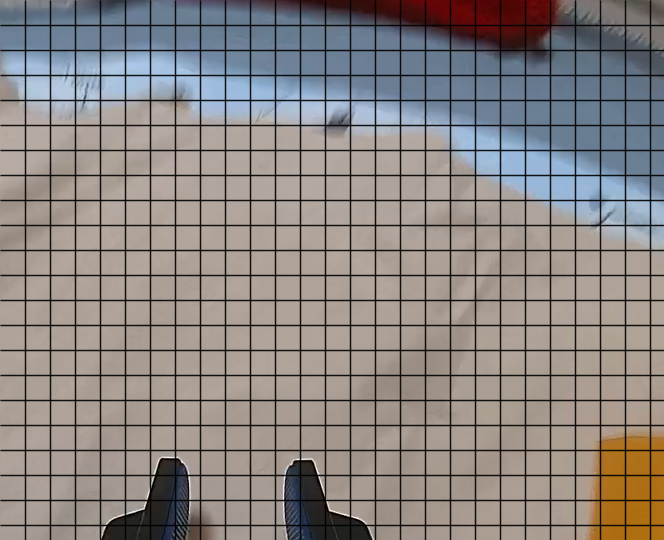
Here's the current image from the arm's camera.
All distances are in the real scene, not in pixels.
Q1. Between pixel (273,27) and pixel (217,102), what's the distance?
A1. They're about 0.254 m apart.

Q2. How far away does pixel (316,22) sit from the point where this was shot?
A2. Close to 0.664 m.

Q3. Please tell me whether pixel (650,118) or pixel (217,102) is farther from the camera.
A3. Probably pixel (650,118).

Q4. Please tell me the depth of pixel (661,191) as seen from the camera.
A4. It's 0.444 m away.

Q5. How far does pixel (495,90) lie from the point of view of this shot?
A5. The depth is 0.547 m.

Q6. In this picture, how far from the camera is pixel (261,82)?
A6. Pixel (261,82) sits about 0.491 m away.

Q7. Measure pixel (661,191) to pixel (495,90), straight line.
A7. Roughly 0.214 m in a straight line.

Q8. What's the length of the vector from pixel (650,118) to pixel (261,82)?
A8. That's roughly 0.519 m.

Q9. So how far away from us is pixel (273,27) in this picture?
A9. Its depth is about 0.635 m.

